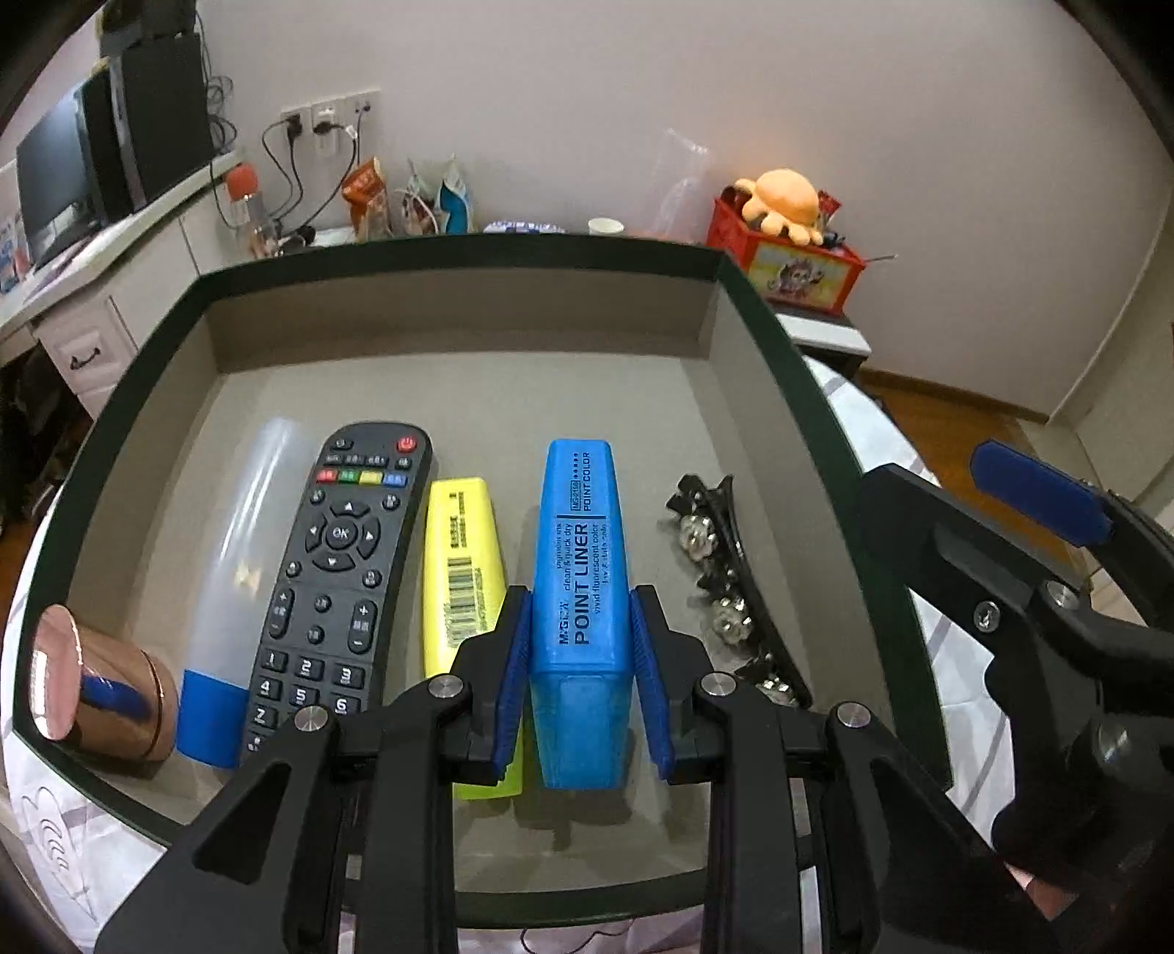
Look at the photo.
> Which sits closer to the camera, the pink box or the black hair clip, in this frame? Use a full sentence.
Between the black hair clip and the pink box, the nearer to the camera turns out to be the black hair clip.
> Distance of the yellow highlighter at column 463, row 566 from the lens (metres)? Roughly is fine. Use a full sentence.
The yellow highlighter at column 463, row 566 is at a depth of 0.13 m.
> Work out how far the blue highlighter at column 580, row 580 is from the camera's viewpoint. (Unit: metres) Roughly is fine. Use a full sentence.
The photo places the blue highlighter at column 580, row 580 at a depth of 0.11 m.
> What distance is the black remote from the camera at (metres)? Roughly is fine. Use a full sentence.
The z-distance from the camera to the black remote is 0.13 m.
